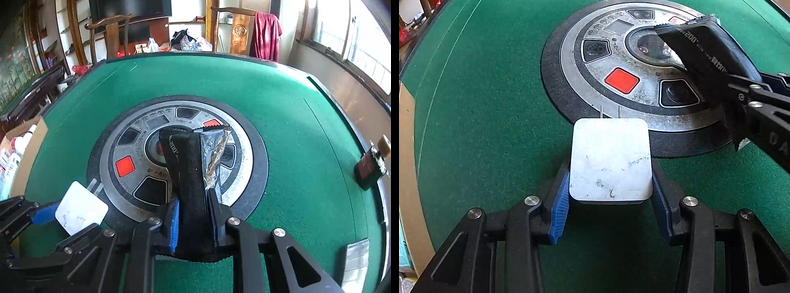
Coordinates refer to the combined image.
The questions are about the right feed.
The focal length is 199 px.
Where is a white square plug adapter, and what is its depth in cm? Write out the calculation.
Position in the image: (611, 160)
Edges: (570, 160), (651, 160)
Size in pixels = 651 - 570 = 81 px
Actual size ≈ 4.5 cm
Depth = focal length * actual size / size in pixels = 199 * 4.5 / 81 = 11.1 cm
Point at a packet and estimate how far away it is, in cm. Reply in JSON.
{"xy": [705, 52], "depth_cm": 14.1}
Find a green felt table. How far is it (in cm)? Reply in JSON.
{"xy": [484, 68], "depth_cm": 18.4}
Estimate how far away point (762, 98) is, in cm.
8.6
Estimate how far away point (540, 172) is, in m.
0.129
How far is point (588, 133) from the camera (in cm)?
11.4
